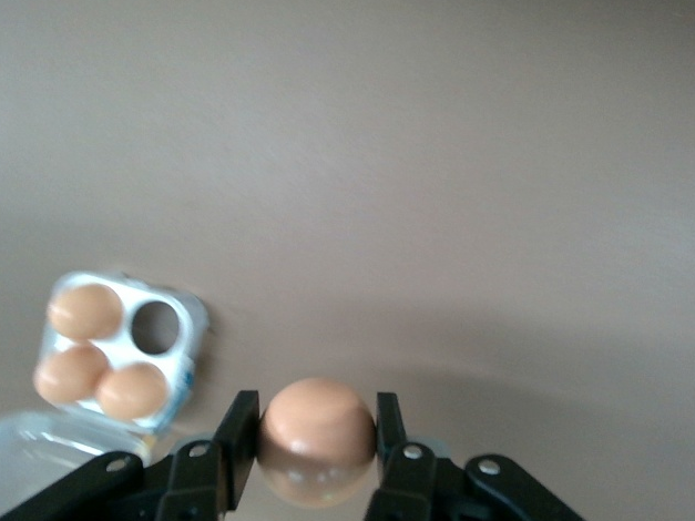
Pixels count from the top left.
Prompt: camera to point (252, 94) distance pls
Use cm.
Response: Somewhere near 31.5cm.

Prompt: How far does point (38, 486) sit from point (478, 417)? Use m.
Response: Looks like 0.353m.

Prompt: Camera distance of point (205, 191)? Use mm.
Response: 323mm or so.

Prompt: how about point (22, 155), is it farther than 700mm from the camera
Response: nope

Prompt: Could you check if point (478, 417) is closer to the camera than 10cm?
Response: nope

